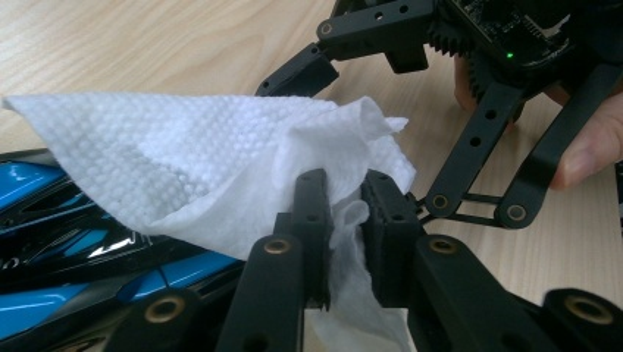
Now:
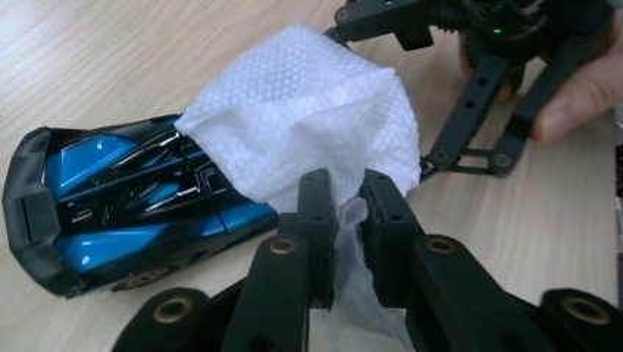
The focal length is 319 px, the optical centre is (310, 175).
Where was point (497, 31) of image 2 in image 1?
[510, 55]
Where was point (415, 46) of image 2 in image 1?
[407, 68]
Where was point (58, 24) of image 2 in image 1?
out of view
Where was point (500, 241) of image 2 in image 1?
hidden
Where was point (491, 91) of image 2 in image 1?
[500, 124]
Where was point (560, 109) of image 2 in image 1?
[582, 148]
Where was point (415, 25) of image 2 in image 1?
[408, 45]
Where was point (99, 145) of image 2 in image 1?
[3, 177]
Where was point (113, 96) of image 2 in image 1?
hidden
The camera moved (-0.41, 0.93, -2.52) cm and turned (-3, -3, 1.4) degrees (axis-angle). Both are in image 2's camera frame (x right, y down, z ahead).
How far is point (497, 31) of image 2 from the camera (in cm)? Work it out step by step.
Same point in image 1: (510, 55)
Lens distortion: small
Corrected for the turn = (510, 55) rotated by (3, 3, -1.4) degrees = (536, 25)
Parallax in x = 536 - 497 = 39 px
Pixels from centre = 536 - 310 = 226 px
Depth = (focal length * move right - pixels from centre * move ahead) / parallax = (319 * (-0.41) - 226 * (-2.52)) / 39 = (-130.79 - (-569.52)) / 39 = 438.73 / 39 = 11.2 cm
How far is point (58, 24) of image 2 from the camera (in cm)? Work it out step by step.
Same point in image 1: out of view, so can't triangulate
Depth by eye ~ 18.6 cm
